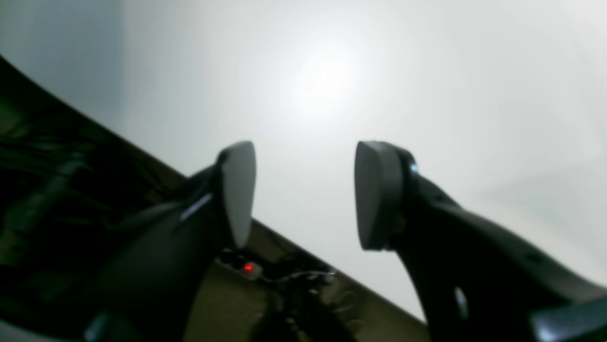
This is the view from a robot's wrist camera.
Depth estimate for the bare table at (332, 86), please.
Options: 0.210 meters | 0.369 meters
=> 0.210 meters
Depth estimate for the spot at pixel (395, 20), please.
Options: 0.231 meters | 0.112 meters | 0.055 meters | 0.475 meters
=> 0.231 meters
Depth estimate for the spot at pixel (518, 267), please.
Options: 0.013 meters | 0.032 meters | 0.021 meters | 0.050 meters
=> 0.050 meters
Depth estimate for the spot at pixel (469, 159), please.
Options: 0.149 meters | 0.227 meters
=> 0.227 meters
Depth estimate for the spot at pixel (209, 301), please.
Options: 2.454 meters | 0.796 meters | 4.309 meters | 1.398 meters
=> 0.796 meters
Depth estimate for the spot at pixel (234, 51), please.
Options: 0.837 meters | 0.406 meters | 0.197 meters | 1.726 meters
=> 0.197 meters
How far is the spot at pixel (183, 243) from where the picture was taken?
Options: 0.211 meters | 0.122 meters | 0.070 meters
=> 0.070 meters
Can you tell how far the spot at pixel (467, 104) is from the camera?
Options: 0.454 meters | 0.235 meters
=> 0.235 meters
